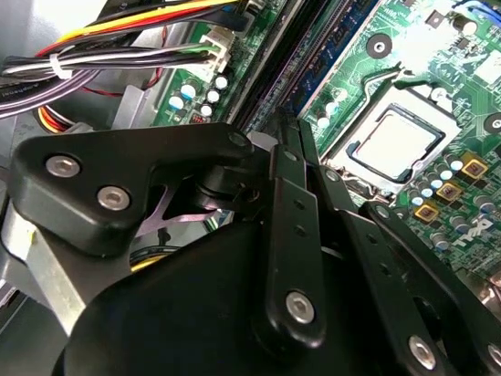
Compared to 8.3 cm, is the processor socket wider? Format: JSON
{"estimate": false}
What's the z-distance of the processor socket from the camera (cm)? Format: JSON
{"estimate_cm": 18.9}
